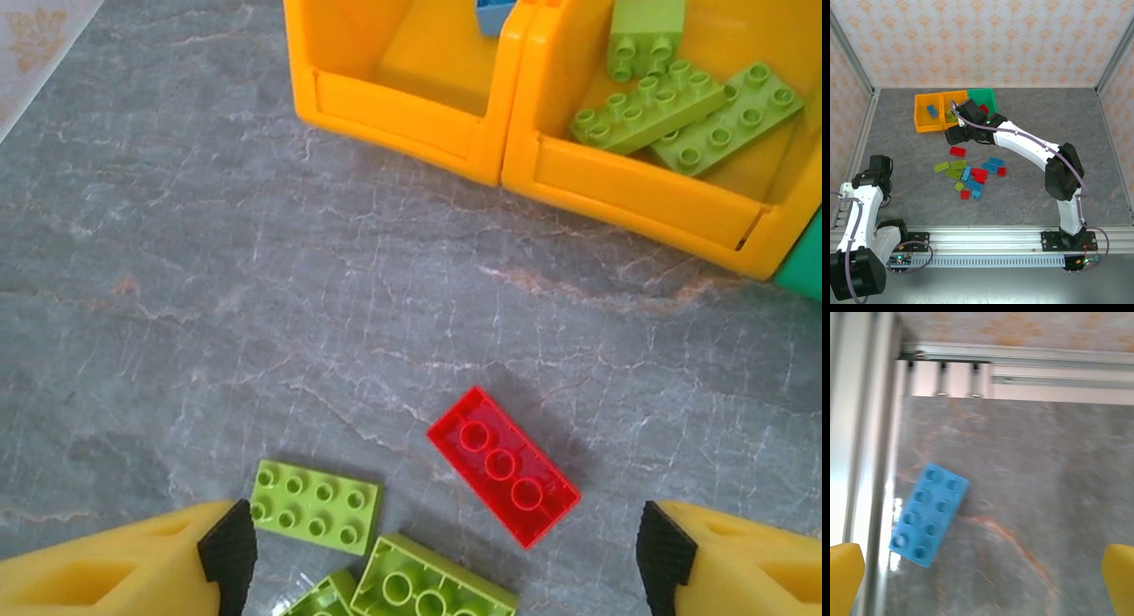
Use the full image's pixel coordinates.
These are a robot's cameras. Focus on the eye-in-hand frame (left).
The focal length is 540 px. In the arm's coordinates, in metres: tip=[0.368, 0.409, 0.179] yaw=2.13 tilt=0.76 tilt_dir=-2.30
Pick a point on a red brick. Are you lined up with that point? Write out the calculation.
Red brick: at (502, 467)
Where the gripper would land, going straight down: (529, 494)
Offset right in the picture ≈ -0.011 m
Offset up in the picture ≈ 0.011 m
Picture right, in the arm's axes = (cos(yaw), sin(yaw)) = (cos(2.13), sin(2.13)) = (-0.531, 0.848)
Picture up, in the arm's axes = (-sin(yaw), cos(yaw)) = (-0.848, -0.531)
Move = offset right · picture right + offset up · picture up = -0.011 · (-0.531, 0.848) + 0.011 · (-0.848, -0.531) = (-0.003, -0.015) m
Target = tip + move = (0.368, 0.409) + (-0.003, -0.015) = (0.365, 0.394) m
Distance to move = √((-0.003)² + (-0.015)²) = 0.015 m
Lined up (within 0.02 m)? 0.015 < 0.02, so yes
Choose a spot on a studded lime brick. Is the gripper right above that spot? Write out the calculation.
Studded lime brick: at (316, 505)
Where the gripper would land, going straight down: (529, 494)
Offset right in the picture ≈ -0.102 m
Offset up in the picture ≈ -0.006 m
Picture right, in the arm's axes = (cos(yaw), sin(yaw)) = (cos(2.13), sin(2.13)) = (-0.531, 0.848)
Picture up, in the arm's axes = (-sin(yaw), cos(yaw)) = (-0.848, -0.531)
Move = offset right · picture right + offset up · picture up = -0.102 · (-0.531, 0.848) + (-0.006) · (-0.848, -0.531) = (0.059, -0.083) m
Target = tip + move = (0.368, 0.409) + (0.059, -0.083) = (0.427, 0.326) m
Distance to move = √(0.059² + (-0.083)²) = 0.102 m
Lined up (within 0.02 m)? 0.102 ≥ 0.02, so no
